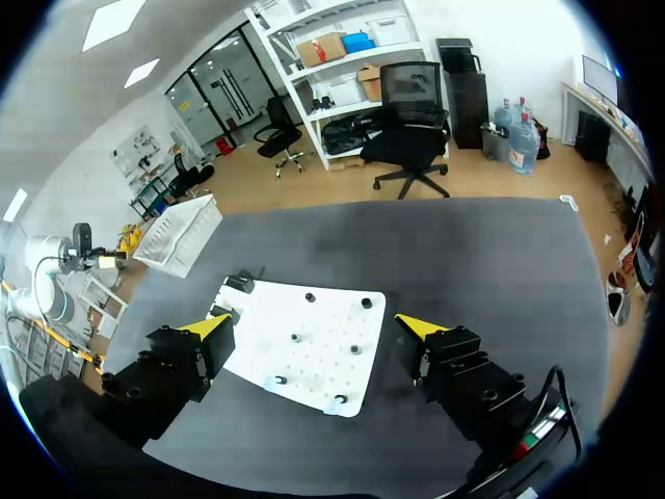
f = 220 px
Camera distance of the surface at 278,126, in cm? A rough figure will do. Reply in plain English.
Judging by eye, the surface at 278,126 is 211 centimetres from the camera.
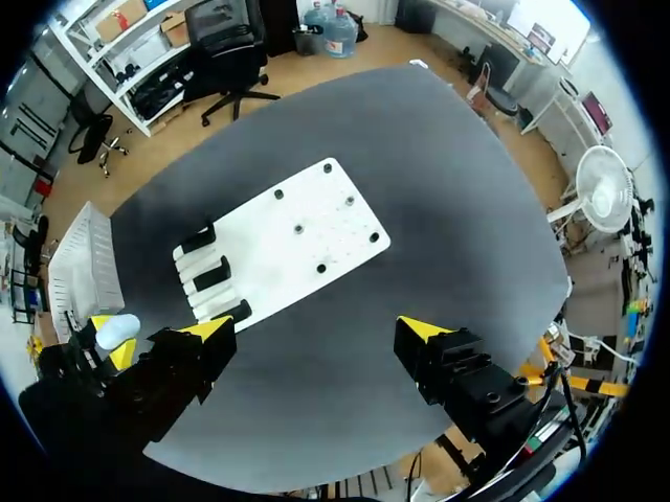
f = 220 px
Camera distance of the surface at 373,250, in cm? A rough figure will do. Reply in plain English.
Judging by eye, the surface at 373,250 is 29 centimetres from the camera.
